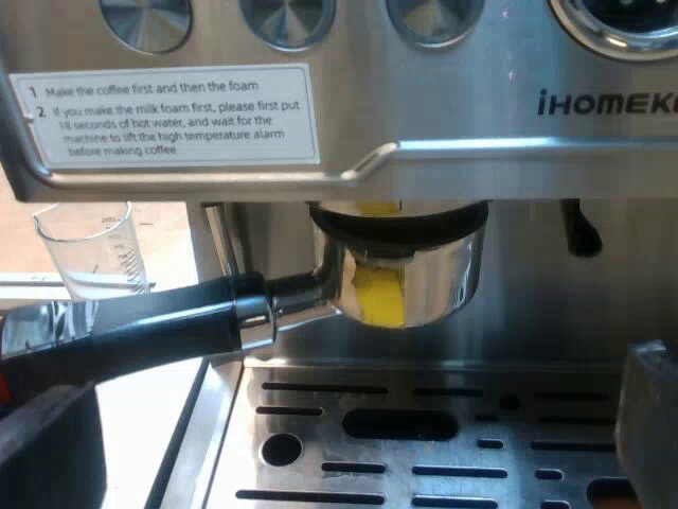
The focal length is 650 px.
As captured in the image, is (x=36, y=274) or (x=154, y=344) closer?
(x=154, y=344)

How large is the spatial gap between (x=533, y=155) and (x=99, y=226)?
1.051 feet

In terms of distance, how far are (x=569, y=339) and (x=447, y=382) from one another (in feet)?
0.215

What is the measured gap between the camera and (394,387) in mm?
336

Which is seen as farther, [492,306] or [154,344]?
[492,306]

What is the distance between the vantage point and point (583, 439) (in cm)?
30.4

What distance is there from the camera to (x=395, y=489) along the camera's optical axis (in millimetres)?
288

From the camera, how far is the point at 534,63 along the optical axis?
13.9 cm

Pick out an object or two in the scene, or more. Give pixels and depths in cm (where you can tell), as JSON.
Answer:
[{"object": "white instruction label", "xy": [170, 115], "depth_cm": 15.2}, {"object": "measuring glass", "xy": [90, 249]}, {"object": "handle", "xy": [159, 323], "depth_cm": 20.5}, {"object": "steel espresso machine", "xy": [509, 159], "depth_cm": 15.2}]

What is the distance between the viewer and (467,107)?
5.74 inches

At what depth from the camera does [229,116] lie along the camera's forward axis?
151 mm

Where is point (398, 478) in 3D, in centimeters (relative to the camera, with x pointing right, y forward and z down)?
(2.3, 29.3, 9.6)

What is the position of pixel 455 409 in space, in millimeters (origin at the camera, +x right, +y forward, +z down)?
(53, 322, 71)

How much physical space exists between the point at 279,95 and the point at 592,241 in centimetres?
12.6

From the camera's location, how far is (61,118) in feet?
0.506

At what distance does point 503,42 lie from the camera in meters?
0.137

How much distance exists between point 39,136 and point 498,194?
0.367ft

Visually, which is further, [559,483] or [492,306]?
[492,306]
